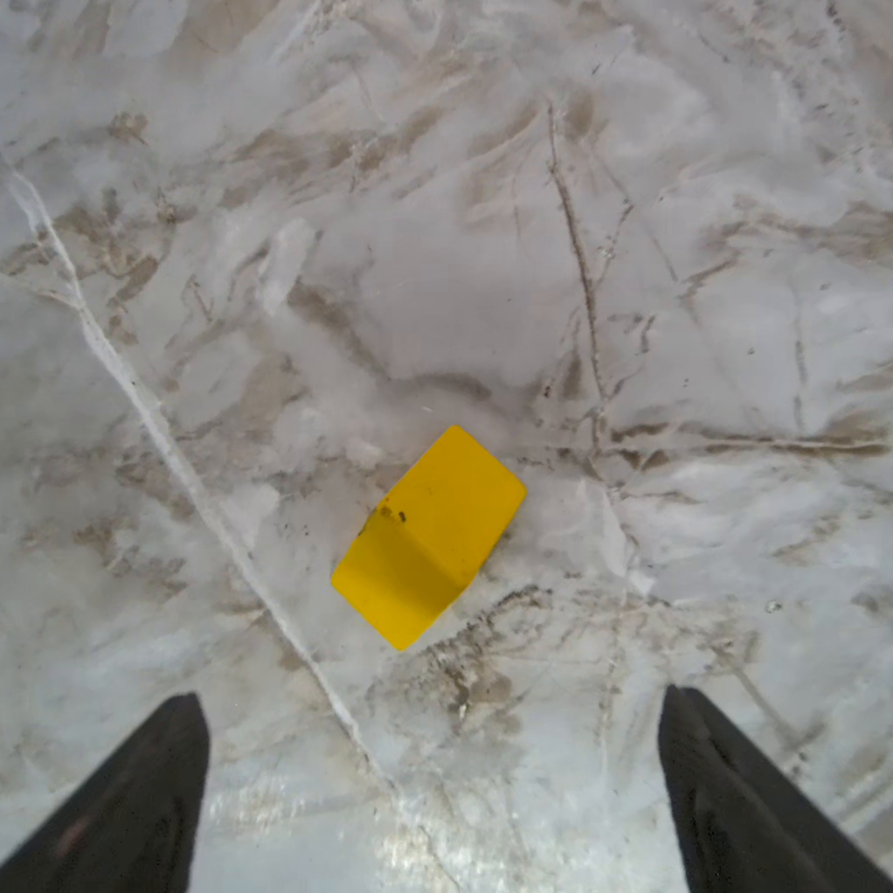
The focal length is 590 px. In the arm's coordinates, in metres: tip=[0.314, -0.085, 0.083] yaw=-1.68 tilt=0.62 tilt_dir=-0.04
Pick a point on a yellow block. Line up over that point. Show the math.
Yellow block: at (429, 536)
Going straight down, the gripper lands at: (446, 627)
Offset right in the image ≈ -0.004 m
Offset up in the image ≈ 0.026 m
Image right, in the arm's axes = (cos(yaw), sin(yaw)) = (cos(-1.68), sin(-1.68)) = (-0.109, -0.994)
Image up, in the arm's axes = (-sin(yaw), cos(yaw)) = (0.994, -0.109)
Move = offset right × image right + offset up × image up = -0.004 × (-0.109, -0.994) + 0.026 × (0.994, -0.109) = (0.026, 0.001) m
Goal = tip + move = (0.314, -0.085) + (0.026, 0.001) = (0.340, -0.084) m
Distance to move = √(0.026² + 0.001²) = 0.026 m
Lined up already (within 0.02 m)? 0.026 ≥ 0.02, so no
